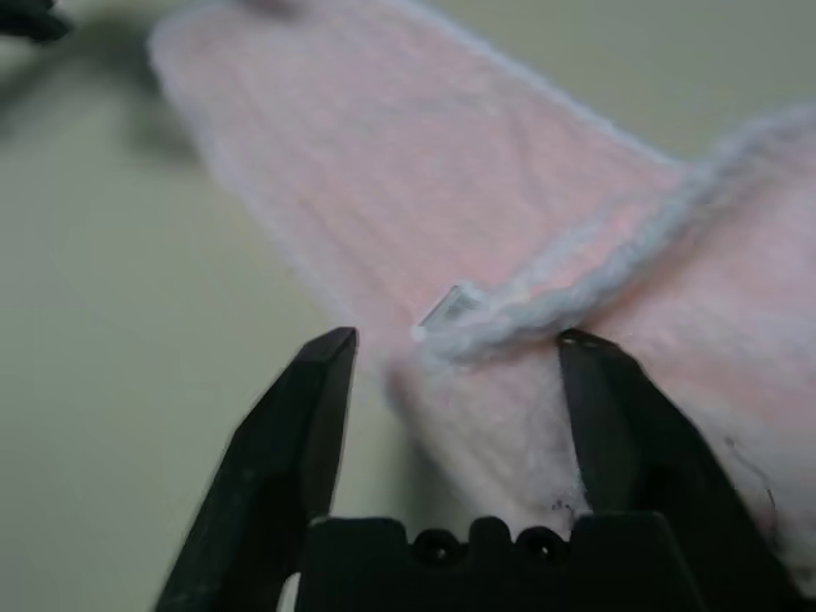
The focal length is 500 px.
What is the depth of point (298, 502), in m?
0.078
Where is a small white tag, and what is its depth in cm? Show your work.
Position in the image: (463, 298)
Edges: (414, 325), (479, 289)
Size in pixels = sqrt((479 - 414)**2 + (325 - 289)**2) = 74 px
Real size ~ 2.3 cm
Distance = focal length * real size / size in pixels = 500 * 2.3 / 74 = 15.5 cm
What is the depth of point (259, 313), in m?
0.178
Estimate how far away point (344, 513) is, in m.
0.141
